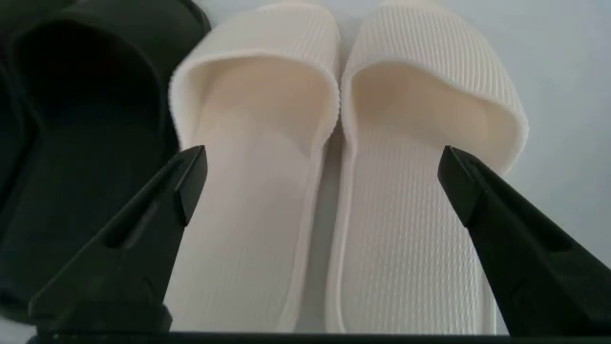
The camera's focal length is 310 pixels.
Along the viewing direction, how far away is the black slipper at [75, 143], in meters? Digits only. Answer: 0.184
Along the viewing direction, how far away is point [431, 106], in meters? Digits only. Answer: 0.178
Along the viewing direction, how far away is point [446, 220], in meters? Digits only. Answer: 0.154
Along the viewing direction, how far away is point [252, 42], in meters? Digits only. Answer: 0.162
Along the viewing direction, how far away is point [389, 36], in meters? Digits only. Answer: 0.176
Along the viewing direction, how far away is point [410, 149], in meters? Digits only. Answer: 0.168
